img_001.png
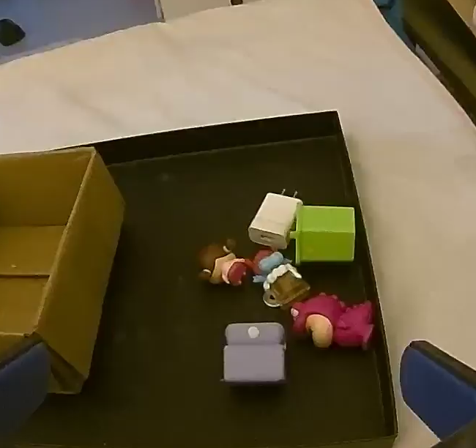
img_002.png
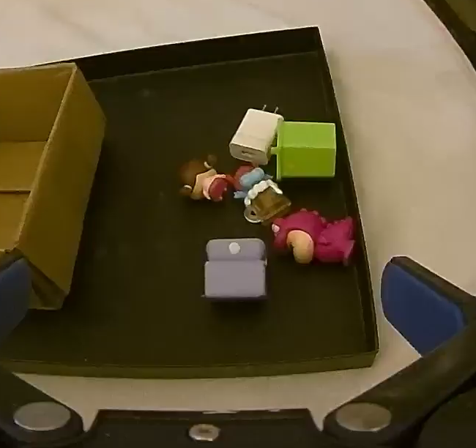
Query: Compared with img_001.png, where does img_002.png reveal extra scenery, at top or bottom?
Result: bottom
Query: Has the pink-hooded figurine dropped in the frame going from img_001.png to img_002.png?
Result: no
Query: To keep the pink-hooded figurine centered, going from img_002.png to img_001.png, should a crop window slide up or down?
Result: down
